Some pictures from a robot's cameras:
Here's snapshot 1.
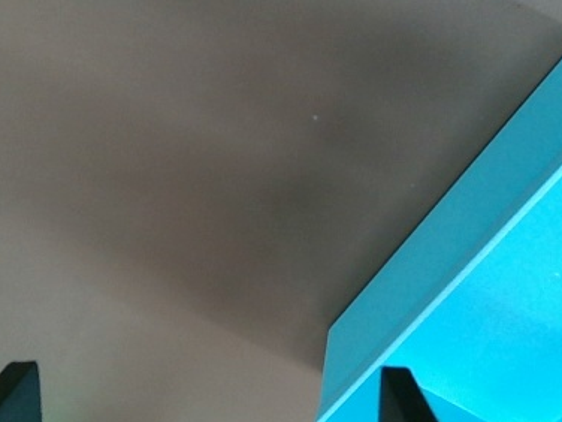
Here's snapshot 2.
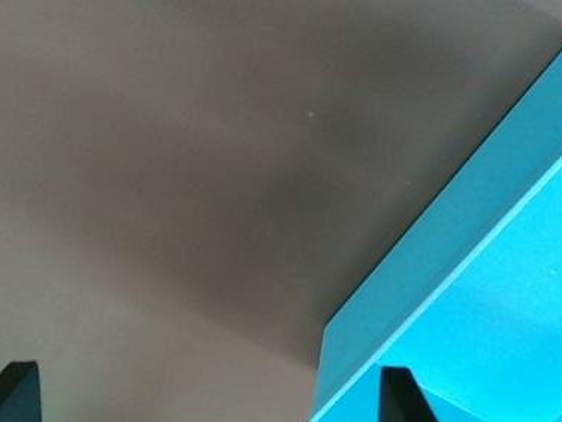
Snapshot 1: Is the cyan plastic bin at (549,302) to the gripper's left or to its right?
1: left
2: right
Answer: 2
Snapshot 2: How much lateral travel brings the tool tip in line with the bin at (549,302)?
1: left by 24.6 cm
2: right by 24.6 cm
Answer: 2
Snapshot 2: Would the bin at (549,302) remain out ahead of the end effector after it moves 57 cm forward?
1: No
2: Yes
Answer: 1
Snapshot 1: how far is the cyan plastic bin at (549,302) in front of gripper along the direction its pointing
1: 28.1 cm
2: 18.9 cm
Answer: 1
